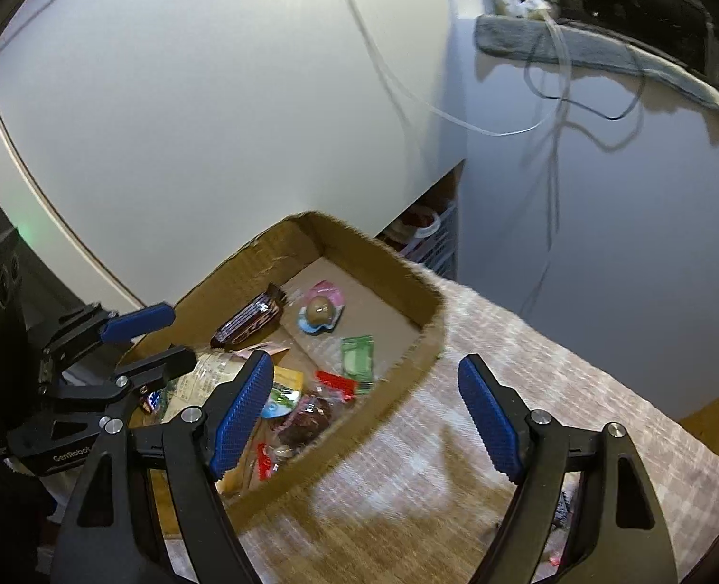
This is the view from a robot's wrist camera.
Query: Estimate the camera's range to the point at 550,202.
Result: Roughly 478 mm.
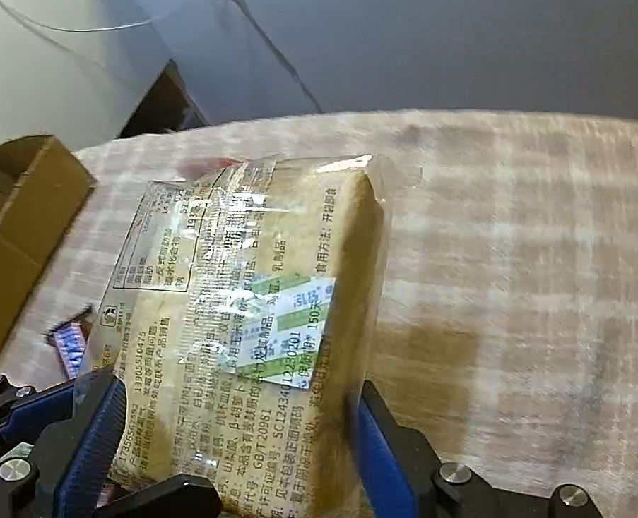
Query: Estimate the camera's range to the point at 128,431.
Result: Roughly 115 mm.
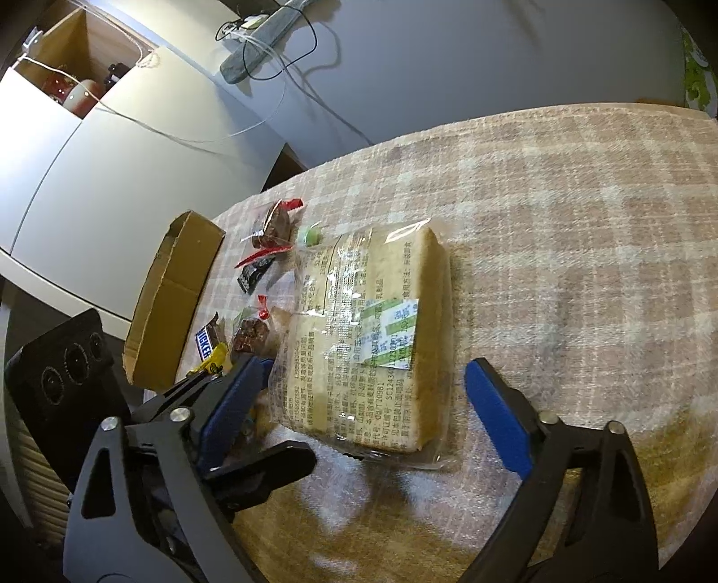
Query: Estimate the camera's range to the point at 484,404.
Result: Roughly 90 mm.
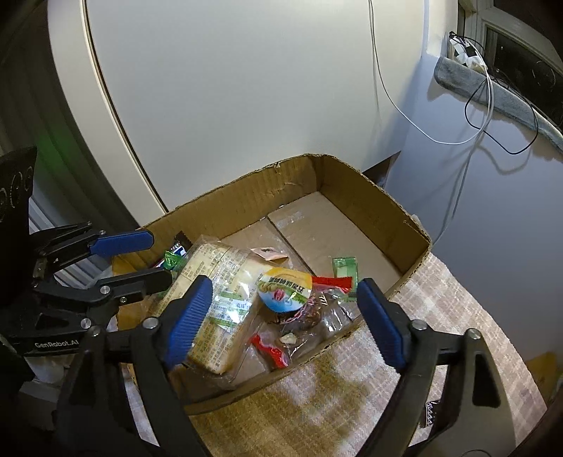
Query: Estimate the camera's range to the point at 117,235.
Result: Roughly 138 mm.
